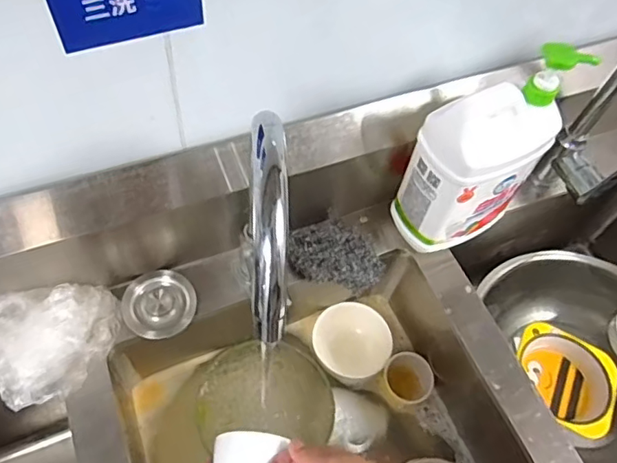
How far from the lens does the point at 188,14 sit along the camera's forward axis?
0.438 meters

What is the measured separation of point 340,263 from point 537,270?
53.5 centimetres

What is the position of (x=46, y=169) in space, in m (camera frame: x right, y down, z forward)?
(-0.351, -0.083, 0.710)

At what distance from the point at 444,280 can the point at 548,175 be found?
254mm

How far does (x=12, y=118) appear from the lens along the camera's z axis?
0.683 metres

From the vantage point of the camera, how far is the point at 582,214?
919 mm

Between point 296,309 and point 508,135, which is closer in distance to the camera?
point 508,135

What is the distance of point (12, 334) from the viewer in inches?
21.52

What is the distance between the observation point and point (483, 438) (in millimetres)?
732

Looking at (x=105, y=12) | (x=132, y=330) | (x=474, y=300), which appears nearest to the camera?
(x=105, y=12)

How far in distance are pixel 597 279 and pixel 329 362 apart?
50.3 centimetres

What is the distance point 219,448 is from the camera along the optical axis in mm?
522

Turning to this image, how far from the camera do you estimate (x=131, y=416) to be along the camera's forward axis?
2.307ft

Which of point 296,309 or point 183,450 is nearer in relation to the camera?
point 183,450

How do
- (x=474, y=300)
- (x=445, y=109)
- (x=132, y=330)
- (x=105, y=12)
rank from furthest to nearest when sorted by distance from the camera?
(x=474, y=300) → (x=132, y=330) → (x=445, y=109) → (x=105, y=12)

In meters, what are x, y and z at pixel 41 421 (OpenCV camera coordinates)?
(-0.376, 0.267, 0.744)

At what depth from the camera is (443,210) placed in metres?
0.609

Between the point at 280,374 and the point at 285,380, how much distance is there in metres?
0.011

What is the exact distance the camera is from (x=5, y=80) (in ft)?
2.203

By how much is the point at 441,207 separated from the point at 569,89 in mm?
266

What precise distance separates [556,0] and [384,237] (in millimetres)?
371

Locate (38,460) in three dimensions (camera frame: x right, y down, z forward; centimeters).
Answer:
(-40.4, 34.3, 79.0)

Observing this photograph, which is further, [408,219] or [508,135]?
[408,219]
